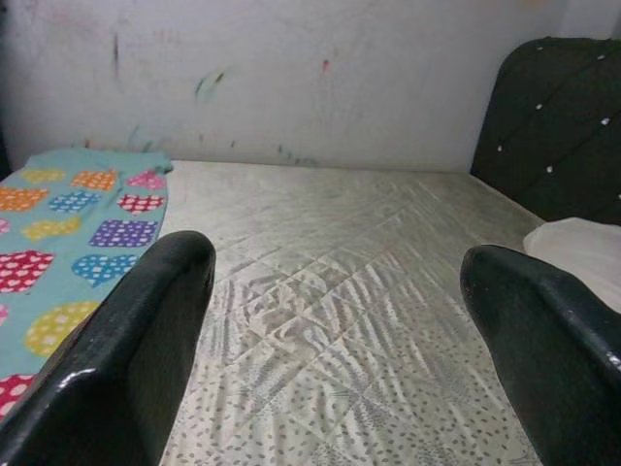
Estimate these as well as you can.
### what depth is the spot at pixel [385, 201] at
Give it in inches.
around 50.2 inches

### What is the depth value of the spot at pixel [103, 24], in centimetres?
around 122.9 centimetres

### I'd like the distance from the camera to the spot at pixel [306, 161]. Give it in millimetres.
around 1529 millimetres

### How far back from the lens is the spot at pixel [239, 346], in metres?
around 0.633 metres

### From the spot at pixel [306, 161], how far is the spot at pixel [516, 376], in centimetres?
around 148.3 centimetres

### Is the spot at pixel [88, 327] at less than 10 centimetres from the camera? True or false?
true

